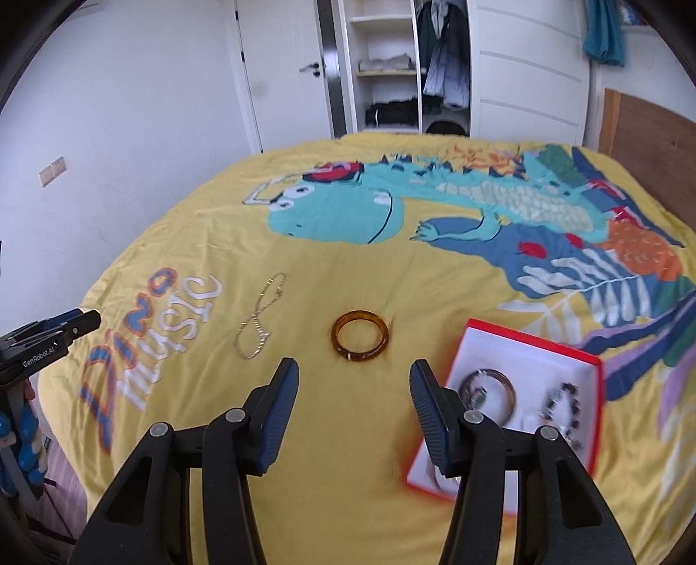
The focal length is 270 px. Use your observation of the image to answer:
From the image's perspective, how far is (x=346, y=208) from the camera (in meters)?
0.594

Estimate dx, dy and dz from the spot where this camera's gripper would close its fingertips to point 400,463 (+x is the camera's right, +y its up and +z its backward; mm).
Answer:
(47, -135, -105)

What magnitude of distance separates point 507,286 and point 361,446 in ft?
1.034

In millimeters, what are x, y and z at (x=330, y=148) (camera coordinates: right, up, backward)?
(-98, 615, -993)

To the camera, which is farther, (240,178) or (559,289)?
(240,178)

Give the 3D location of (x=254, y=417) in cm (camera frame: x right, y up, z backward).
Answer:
(-3.2, -3.9, -7.6)

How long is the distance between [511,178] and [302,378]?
0.788 metres

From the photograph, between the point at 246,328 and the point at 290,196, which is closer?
the point at 246,328

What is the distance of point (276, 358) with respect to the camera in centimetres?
34.0

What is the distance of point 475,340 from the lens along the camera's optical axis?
31.5 centimetres

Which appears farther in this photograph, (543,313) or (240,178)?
(240,178)

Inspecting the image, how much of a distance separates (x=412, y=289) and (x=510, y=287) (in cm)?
16.0

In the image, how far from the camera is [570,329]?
0.980 feet

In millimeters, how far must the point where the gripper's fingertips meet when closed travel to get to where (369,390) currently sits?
186

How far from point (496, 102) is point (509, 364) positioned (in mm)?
1459

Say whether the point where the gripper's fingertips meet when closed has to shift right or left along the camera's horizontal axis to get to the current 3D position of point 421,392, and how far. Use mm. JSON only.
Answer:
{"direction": "right", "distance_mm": 25}

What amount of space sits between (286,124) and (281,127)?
7.7cm

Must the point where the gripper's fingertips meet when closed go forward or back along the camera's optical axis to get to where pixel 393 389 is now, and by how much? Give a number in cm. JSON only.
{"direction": "forward", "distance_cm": 16.6}

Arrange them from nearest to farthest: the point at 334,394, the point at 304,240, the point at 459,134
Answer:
1. the point at 334,394
2. the point at 304,240
3. the point at 459,134

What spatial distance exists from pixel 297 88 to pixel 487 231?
6.188ft

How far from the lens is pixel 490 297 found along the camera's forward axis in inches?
14.22

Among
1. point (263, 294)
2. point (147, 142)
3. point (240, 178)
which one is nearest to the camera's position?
point (263, 294)

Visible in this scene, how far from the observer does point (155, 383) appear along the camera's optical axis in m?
0.307

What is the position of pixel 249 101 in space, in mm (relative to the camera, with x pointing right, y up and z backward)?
(-920, 1718, -1778)

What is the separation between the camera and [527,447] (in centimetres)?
6.2

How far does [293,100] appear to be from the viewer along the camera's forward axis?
5.294ft

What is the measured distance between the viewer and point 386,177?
0.696 m
